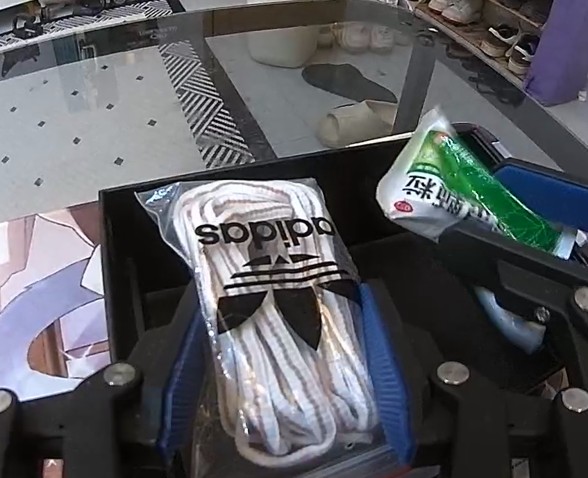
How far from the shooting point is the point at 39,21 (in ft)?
4.355

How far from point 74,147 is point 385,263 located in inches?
9.09

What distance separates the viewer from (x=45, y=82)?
33.6 centimetres

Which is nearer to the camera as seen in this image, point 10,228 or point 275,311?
point 275,311

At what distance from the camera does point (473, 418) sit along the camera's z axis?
0.068m

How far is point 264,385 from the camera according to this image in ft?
0.323

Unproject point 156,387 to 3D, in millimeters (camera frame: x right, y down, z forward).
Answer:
(-27, 30, 78)

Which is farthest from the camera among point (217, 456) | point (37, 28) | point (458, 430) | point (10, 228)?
point (37, 28)

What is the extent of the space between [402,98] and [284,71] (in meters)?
0.113

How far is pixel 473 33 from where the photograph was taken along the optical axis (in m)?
1.462

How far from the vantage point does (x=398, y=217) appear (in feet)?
0.398

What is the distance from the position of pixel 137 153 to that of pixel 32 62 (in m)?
0.214

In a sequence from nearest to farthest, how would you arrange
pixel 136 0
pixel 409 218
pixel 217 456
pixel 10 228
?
pixel 217 456
pixel 409 218
pixel 10 228
pixel 136 0

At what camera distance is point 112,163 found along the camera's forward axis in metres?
0.272

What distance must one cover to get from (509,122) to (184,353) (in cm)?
36.4

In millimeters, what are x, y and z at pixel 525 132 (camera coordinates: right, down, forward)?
(212, -91, 339)

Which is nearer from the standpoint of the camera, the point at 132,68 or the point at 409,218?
the point at 409,218

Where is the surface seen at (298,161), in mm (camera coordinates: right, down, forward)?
(2, -30, 164)

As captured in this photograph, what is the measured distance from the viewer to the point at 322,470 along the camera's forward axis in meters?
0.098

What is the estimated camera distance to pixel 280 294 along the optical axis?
11.4 cm

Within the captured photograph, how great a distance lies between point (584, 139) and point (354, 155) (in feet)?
4.340

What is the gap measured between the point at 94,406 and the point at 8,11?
76.11 inches

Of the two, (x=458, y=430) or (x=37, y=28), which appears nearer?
(x=458, y=430)
